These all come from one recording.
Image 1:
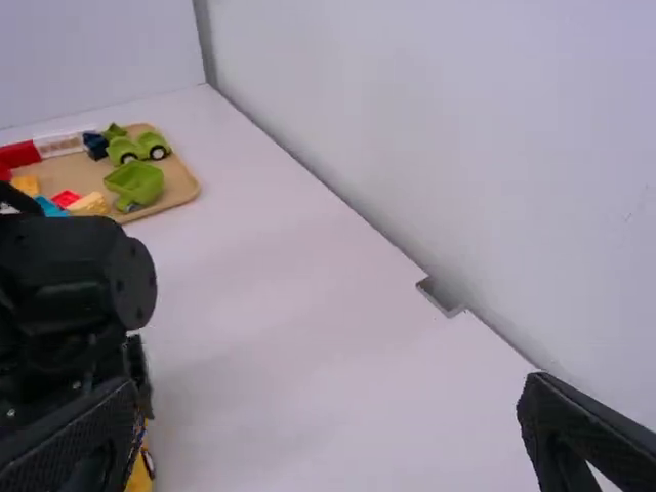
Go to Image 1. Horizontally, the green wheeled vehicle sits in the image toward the left.
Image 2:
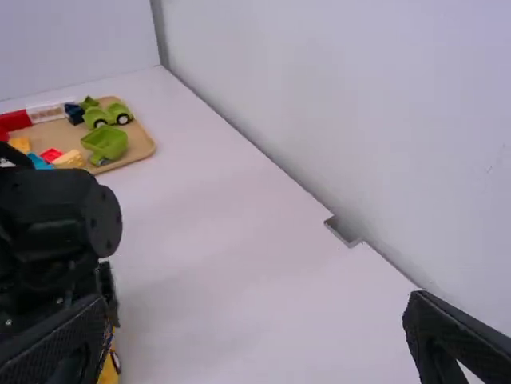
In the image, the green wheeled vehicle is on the left.
